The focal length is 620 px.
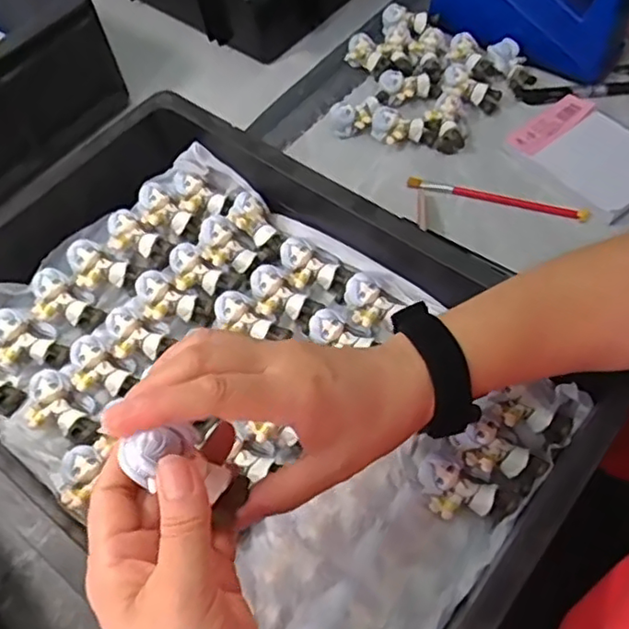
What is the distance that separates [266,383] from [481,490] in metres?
0.182

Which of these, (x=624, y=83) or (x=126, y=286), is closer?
(x=126, y=286)

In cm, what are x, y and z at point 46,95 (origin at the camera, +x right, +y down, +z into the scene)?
(-24.6, -20.1, 59.6)

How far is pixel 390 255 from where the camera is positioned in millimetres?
469

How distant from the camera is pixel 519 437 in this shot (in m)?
0.412

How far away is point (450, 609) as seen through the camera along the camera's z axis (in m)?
0.348

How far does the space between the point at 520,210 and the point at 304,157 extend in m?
0.214

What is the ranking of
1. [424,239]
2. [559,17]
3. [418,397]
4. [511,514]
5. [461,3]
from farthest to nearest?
[461,3] → [559,17] → [424,239] → [511,514] → [418,397]

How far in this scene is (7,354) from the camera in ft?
1.551

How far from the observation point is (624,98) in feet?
1.851

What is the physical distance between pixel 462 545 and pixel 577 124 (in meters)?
0.387

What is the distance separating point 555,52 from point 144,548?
559 mm

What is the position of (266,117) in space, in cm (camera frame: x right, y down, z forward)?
(-4.7, -19.6, 63.0)

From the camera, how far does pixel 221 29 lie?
0.674 m

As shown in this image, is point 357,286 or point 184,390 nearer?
point 184,390

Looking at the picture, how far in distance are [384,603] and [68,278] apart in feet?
1.106

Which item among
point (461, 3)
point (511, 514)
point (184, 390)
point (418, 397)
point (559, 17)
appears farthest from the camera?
point (461, 3)

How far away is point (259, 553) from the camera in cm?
39.1

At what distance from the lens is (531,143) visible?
1.838 ft

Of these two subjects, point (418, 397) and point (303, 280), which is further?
point (303, 280)

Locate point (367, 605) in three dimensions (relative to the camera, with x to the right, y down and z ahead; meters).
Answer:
(0.032, 0.176, 0.364)

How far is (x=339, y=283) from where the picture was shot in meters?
0.487

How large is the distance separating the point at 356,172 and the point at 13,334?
1.072 ft
